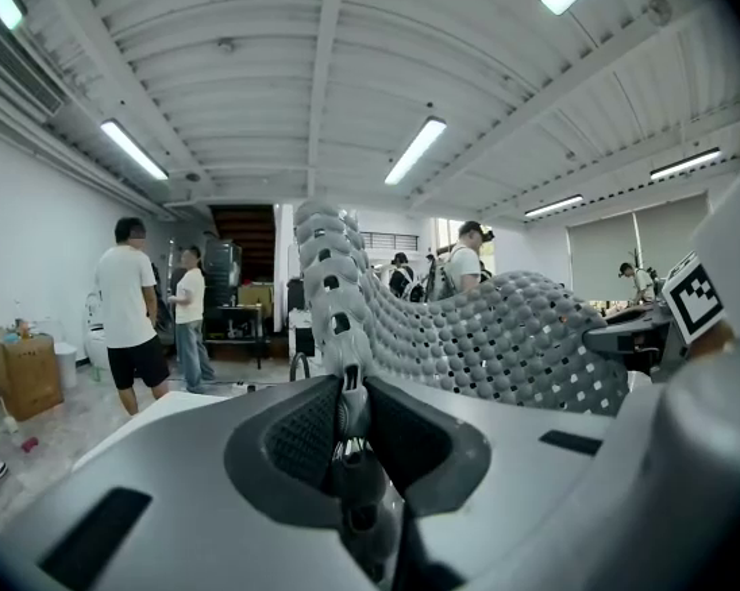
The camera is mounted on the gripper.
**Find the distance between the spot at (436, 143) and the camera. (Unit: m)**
Looks like 1.953 m.

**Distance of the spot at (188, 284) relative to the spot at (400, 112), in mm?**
~2592 mm

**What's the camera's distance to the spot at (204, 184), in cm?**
Somewhere near 212.9 cm.

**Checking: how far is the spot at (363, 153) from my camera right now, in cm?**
Approximately 214.8 cm.

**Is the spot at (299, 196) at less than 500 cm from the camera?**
yes

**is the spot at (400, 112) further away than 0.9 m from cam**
yes

